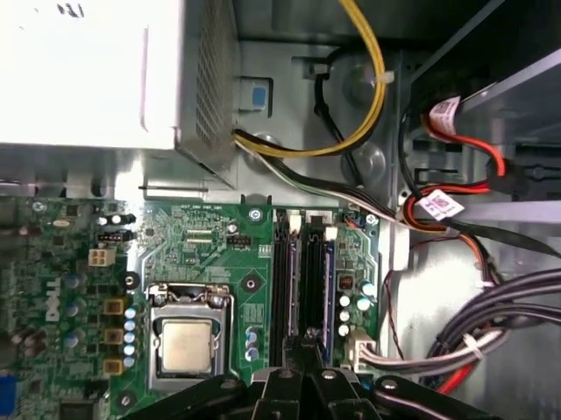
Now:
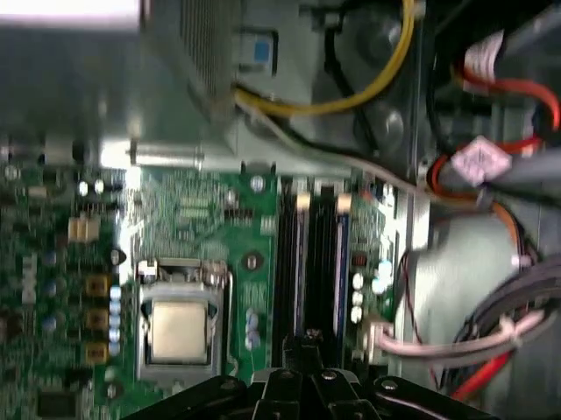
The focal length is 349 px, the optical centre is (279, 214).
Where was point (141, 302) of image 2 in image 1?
[152, 320]
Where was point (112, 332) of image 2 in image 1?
[127, 347]
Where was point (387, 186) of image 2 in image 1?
[371, 215]
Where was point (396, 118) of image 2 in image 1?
[379, 153]
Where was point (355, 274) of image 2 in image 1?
[342, 294]
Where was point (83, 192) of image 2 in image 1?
[101, 224]
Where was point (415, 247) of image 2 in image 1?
[396, 268]
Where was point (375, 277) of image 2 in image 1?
[360, 297]
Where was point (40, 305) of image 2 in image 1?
[63, 324]
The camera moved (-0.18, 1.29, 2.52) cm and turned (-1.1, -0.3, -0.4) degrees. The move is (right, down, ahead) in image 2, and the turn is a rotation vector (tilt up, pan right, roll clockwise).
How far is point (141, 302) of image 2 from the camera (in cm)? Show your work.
Same point in image 1: (152, 320)
Lens distortion: small
Corrected for the turn = (152, 320) rotated by (1.1, 0.3, 0.4) degrees = (154, 312)
Parallax in x = 154 − 141 = 13 px
Pixels from centre = 154 − 279 = -125 px
Depth = (focal length × move right − pixels from centre × move ahead) ÷ parallax = (349 × (-0.18) − (-125) × 2.52) ÷ 13 = (-62.82 − (-315)) ÷ 13 = 252.18 ÷ 13 = 19.4 cm
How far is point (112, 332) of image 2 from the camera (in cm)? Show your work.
Same point in image 1: (127, 347)
Lens distortion: small
Corrected for the turn = (127, 347) rotated by (1.1, 0.3, 0.4) degrees = (129, 338)
Parallax in x = 129 − 112 = 17 px
Pixels from centre = 129 − 279 = -150 px
Depth = (focal length × move right − pixels from centre × move ahead) ÷ parallax = (349 × (-0.18) − (-150) × 2.52) ÷ 17 = (-62.82 − (-378)) ÷ 17 = 315.18 ÷ 17 = 18.5 cm
